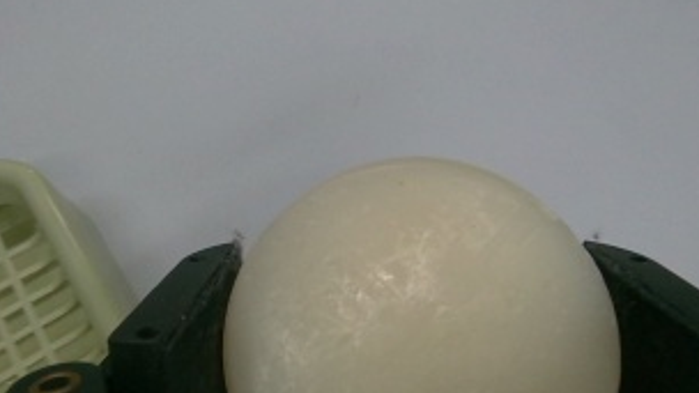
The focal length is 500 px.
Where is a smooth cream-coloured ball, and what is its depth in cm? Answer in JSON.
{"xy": [421, 352], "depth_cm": 6.9}
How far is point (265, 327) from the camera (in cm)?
7.5
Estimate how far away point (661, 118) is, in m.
0.217
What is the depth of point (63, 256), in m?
0.150
